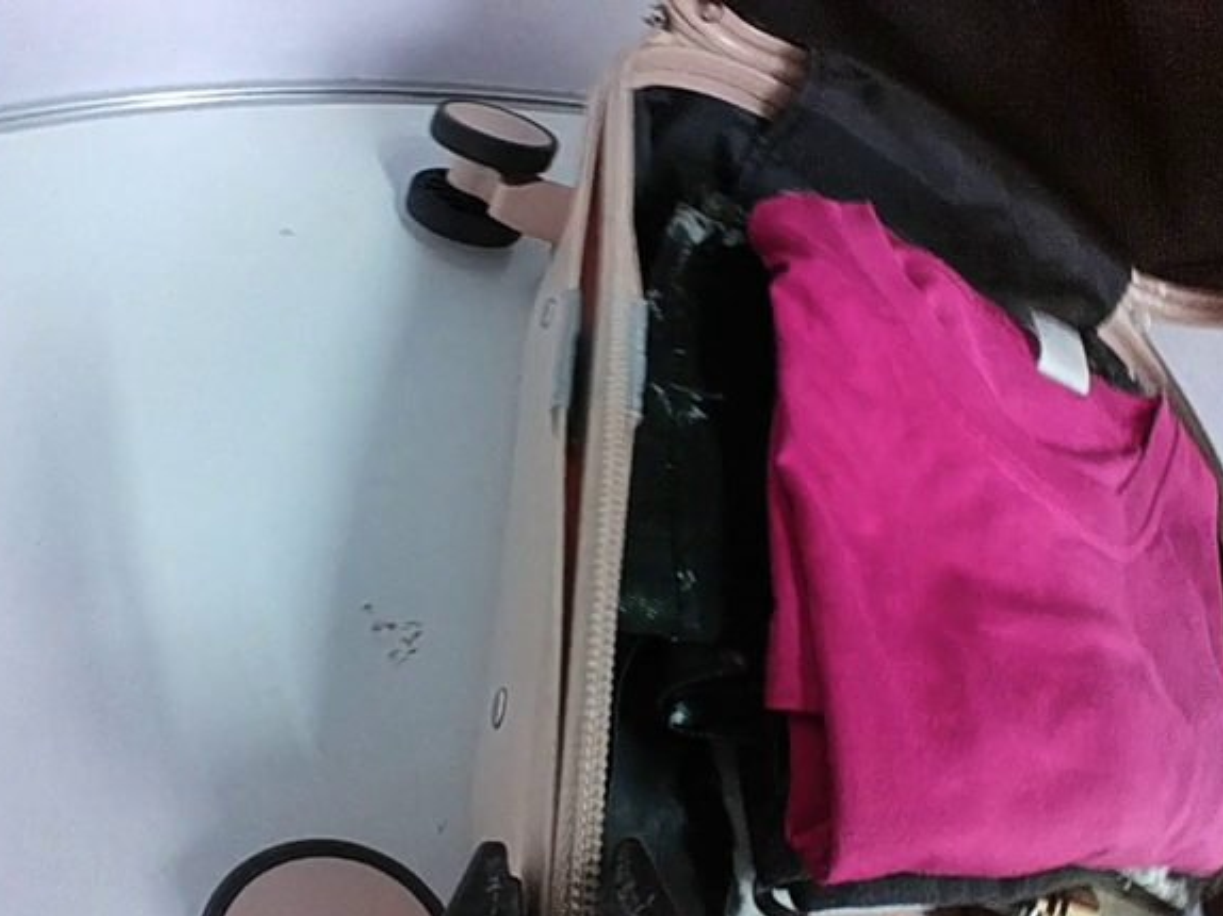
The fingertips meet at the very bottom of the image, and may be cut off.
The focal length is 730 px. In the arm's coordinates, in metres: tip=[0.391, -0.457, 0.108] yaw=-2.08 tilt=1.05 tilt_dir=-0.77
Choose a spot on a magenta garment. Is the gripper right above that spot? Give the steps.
Magenta garment: at (1004, 687)
Spot straight below the gripper: (561, 875)
Error right in the picture: about 0.113 m
Error up in the picture: about 0.036 m
Picture right, in the arm's axes = (cos(yaw), sin(yaw)) = (cos(-2.08), sin(-2.08)) = (-0.487, -0.873)
Picture up, in the arm's axes = (-sin(yaw), cos(yaw)) = (0.873, -0.487)
Move = error right * picture right + error up * picture up = 0.113 * (-0.487, -0.873) + 0.036 * (0.873, -0.487) = (-0.024, -0.116) m
Target = tip + move = (0.391, -0.457) + (-0.024, -0.116) = (0.367, -0.573) m
Length of the move = sqrt((-0.024)^2 + (-0.116)^2) = 0.118 m
Lined up (within 0.02 m)? 0.118 >= 0.02, so no
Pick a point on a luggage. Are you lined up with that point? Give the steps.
Luggage: at (725, 90)
Spot straight below the gripper: (561, 875)
Error right in the picture: about 0.064 m
Error up in the picture: about 0.257 m
Picture right, in the arm's axes = (cos(yaw), sin(yaw)) = (cos(-2.08), sin(-2.08)) = (-0.487, -0.873)
Picture up, in the arm's axes = (-sin(yaw), cos(yaw)) = (0.873, -0.487)
Move = error right * picture right + error up * picture up = 0.064 * (-0.487, -0.873) + 0.257 * (0.873, -0.487) = (0.193, -0.181) m
Target = tip + move = (0.391, -0.457) + (0.193, -0.181) = (0.584, -0.638) m
Length of the move = sqrt(0.193^2 + (-0.181)^2) = 0.265 m
Lined up (within 0.02 m)? 0.265 >= 0.02, so no
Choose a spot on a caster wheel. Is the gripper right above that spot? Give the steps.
Caster wheel: at (446, 211)
Spot straight below the gripper: (561, 875)
Error right in the picture: about -0.015 m
Error up in the picture: about 0.247 m
Picture right, in the arm's axes = (cos(yaw), sin(yaw)) = (cos(-2.08), sin(-2.08)) = (-0.487, -0.873)
Picture up, in the arm's axes = (-sin(yaw), cos(yaw)) = (0.873, -0.487)
Move = error right * picture right + error up * picture up = -0.015 * (-0.487, -0.873) + 0.247 * (0.873, -0.487) = (0.223, -0.107) m
Target = tip + move = (0.391, -0.457) + (0.223, -0.107) = (0.614, -0.564) m
Length of the move = sqrt(0.223^2 + (-0.107)^2) = 0.247 m
Lined up (within 0.02 m)? 0.247 >= 0.02, so no
